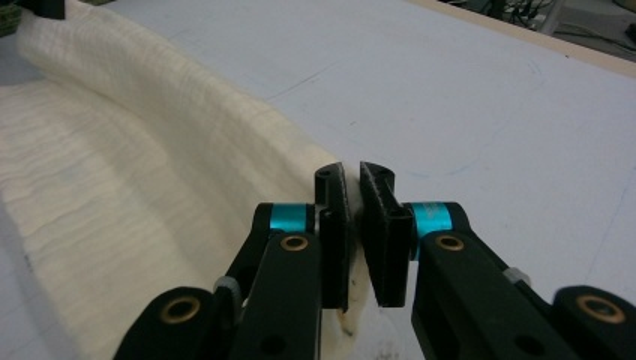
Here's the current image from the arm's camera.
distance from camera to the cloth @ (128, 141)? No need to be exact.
The camera sees the cloth @ (128, 141) at a depth of 20 centimetres.
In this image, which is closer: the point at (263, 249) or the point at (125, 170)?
Of the point at (263, 249) and the point at (125, 170), nearest the camera position is the point at (263, 249).
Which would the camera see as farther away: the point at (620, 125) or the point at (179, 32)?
Between the point at (620, 125) and the point at (179, 32), the greater distance from the camera belongs to the point at (179, 32).
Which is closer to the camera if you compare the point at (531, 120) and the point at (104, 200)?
Of the two, the point at (531, 120) and the point at (104, 200), the one nearest the camera is the point at (104, 200).
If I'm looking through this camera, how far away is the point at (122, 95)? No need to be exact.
Along the camera's viewing axis, the point at (122, 95) is 21 centimetres out.
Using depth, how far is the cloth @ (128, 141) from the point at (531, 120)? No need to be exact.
The Euclidean distance from the cloth @ (128, 141) to the point at (531, 120) measures 26 centimetres.
